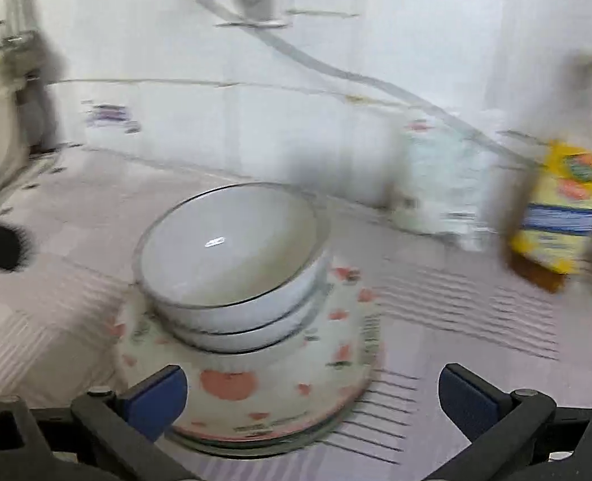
The 3D distance between the surface at (293, 357) and the surface at (241, 34) comes to 34.4 cm.
The range from the camera to the surface at (401, 423) is 27.3 cm.
Comparing how far the surface at (106, 257) and the surface at (293, 357) are from the camera, the nearer is the surface at (293, 357).
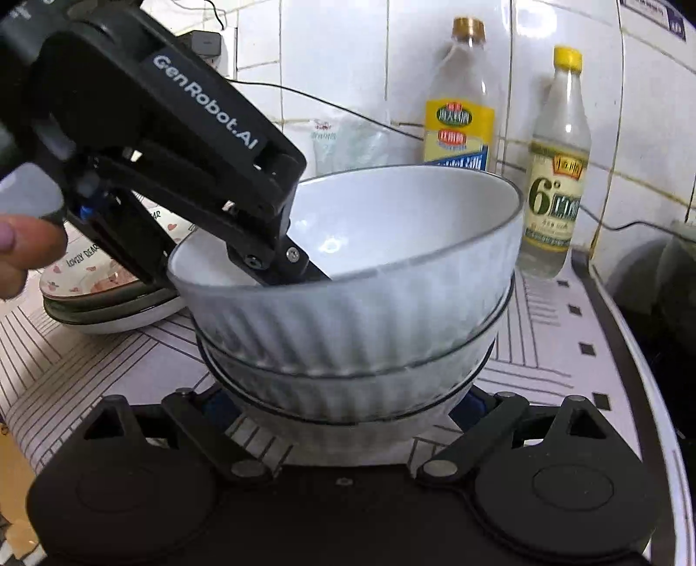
The 3D distance between the surface at (237, 176) and the surface at (130, 220) comes to 8.0 cm.
The range from the camera to the surface at (588, 388) is 16.3 cm.
Comparing how far the surface at (237, 176) and the surface at (609, 278) are from the camera, the nearer is the surface at (237, 176).
